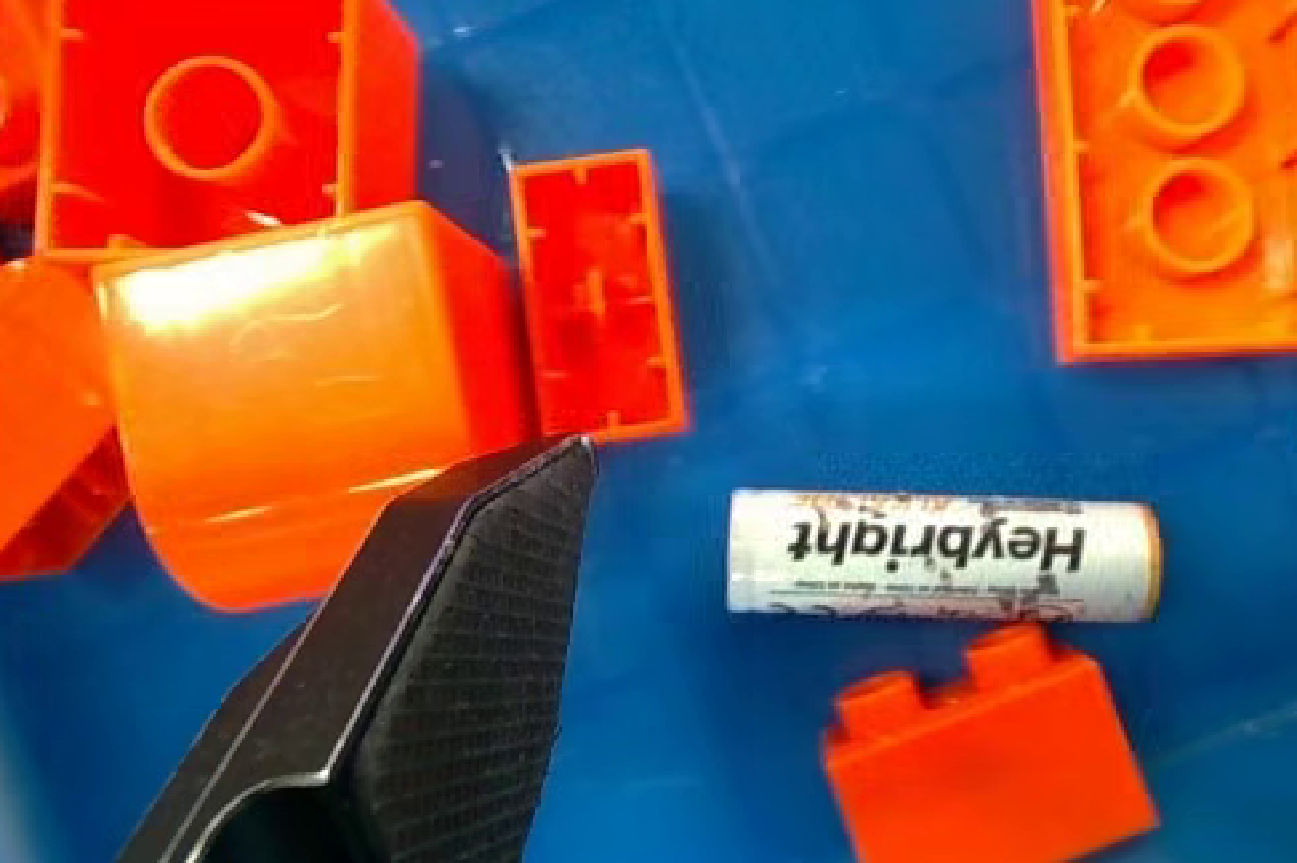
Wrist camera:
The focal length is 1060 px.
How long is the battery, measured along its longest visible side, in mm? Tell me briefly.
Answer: I make the battery about 48 mm.
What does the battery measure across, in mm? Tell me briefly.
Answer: Maybe 13 mm.
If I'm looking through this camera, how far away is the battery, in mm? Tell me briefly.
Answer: 117 mm.
